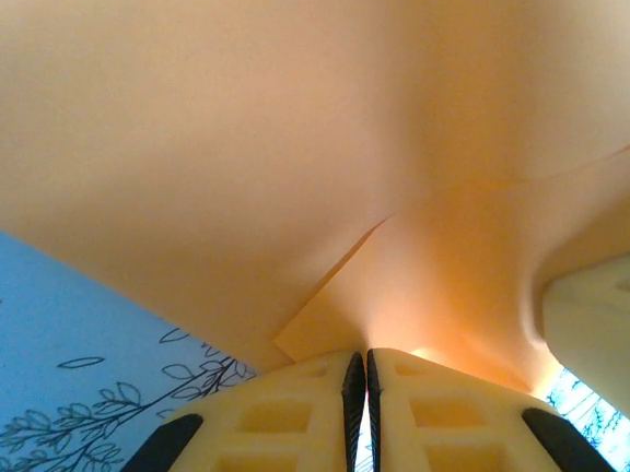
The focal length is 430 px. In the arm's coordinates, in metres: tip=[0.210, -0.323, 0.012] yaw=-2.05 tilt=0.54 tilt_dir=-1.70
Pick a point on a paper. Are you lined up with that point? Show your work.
Paper: pixel (328, 111)
Spot straight below the gripper: (361, 366)
Gap right in the picture ≈ -0.007 m
Gap up in the picture ≈ 0.055 m
Picture right, in the arm's axes = (cos(yaw), sin(yaw)) = (cos(-2.05), sin(-2.05)) = (-0.461, -0.887)
Picture up, in the arm's axes = (-sin(yaw), cos(yaw)) = (0.887, -0.461)
Move = gap right * picture right + gap up * picture up = -0.007 * (-0.461, -0.887) + 0.055 * (0.887, -0.461) = (0.052, -0.019) m
Goal = tip + move = (0.210, -0.323) + (0.052, -0.019) = (0.262, -0.342) m
Length of the move = sqrt(0.052^2 + (-0.019)^2) = 0.055 m
Lined up (within 0.02 m)? 0.055 >= 0.02, so no
